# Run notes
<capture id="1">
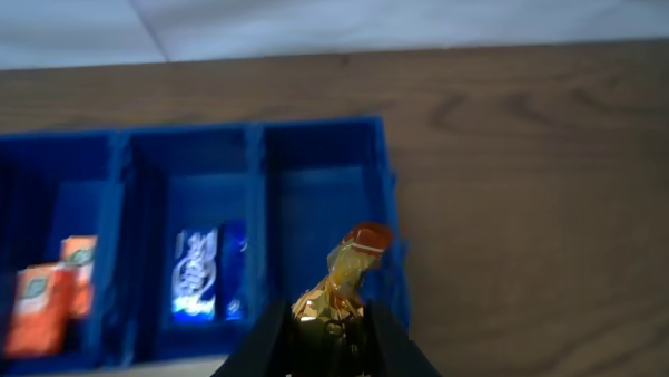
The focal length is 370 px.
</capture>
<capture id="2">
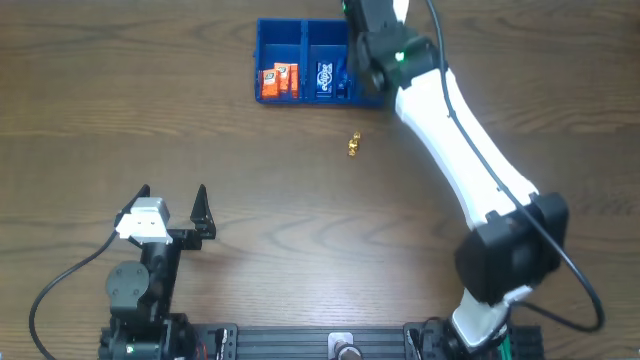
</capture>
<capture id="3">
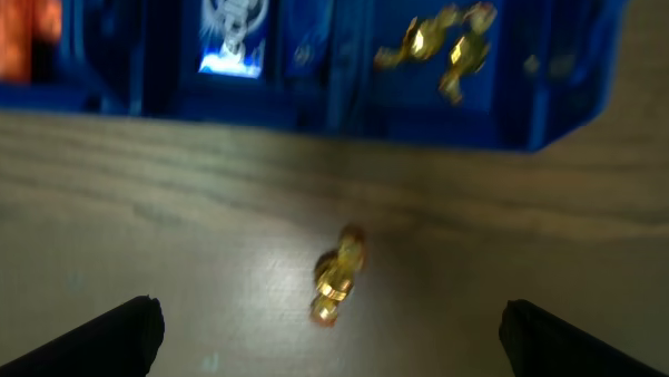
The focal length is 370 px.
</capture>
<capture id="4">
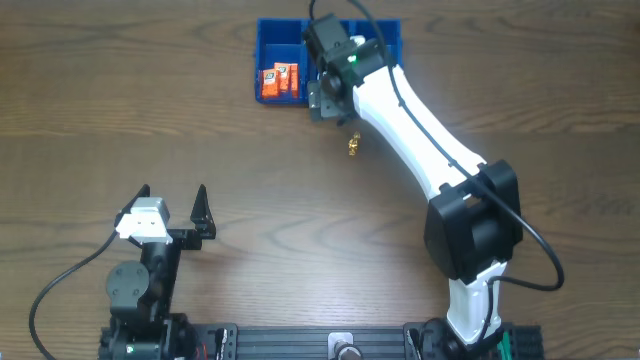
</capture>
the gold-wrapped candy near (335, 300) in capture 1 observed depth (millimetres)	85
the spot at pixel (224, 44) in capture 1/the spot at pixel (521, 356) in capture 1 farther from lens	spot at pixel (224, 44) in capture 1
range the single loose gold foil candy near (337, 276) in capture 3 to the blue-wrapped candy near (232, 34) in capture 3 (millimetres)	141
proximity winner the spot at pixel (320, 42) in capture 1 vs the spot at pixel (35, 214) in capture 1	spot at pixel (35, 214) in capture 1
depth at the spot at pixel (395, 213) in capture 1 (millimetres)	255
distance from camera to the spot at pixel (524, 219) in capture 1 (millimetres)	350
